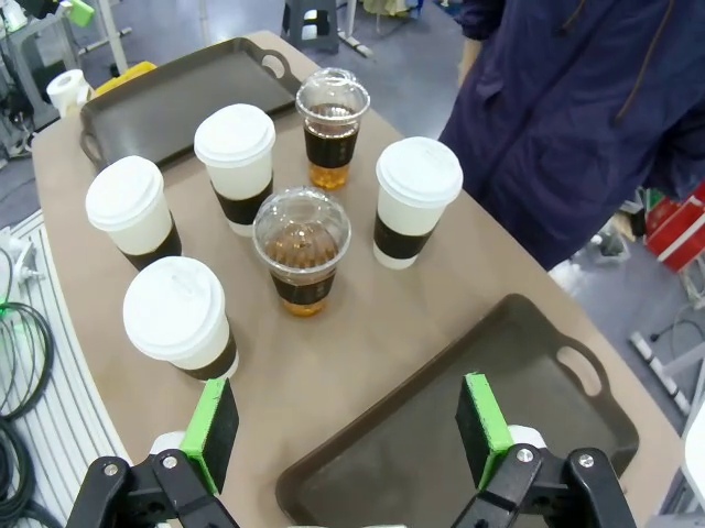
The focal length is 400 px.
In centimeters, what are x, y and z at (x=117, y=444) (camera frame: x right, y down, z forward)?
(-36.2, 26.1, 49.7)

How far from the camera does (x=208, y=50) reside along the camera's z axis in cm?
71.4

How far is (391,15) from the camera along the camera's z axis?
256.2 cm

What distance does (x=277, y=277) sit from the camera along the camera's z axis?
37.8 centimetres

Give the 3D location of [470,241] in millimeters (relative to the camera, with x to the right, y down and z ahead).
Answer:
(169, -48, 558)

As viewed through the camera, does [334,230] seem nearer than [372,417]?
Yes

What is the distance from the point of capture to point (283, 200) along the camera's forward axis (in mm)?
352

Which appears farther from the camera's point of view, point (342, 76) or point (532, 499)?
point (342, 76)

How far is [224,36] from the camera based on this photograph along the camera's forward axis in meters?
2.291

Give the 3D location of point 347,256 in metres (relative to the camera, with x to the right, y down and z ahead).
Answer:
(-0.008, -0.023, 0.527)

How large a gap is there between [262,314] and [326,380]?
0.370ft

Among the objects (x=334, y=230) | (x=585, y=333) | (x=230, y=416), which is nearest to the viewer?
(x=230, y=416)

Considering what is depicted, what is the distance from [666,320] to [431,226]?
1.971 m

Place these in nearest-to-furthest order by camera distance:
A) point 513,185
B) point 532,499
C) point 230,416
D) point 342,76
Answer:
point 532,499 < point 230,416 < point 342,76 < point 513,185

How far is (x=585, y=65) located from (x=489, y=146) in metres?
0.221

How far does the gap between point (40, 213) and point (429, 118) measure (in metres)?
1.841

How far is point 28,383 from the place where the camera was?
51.4 cm

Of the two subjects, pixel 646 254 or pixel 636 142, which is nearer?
pixel 636 142

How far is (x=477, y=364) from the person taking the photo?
465 mm

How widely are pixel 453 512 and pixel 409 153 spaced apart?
392 millimetres

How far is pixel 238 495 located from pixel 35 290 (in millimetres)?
579

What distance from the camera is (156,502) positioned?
0.084 metres

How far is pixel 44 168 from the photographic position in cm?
56.0
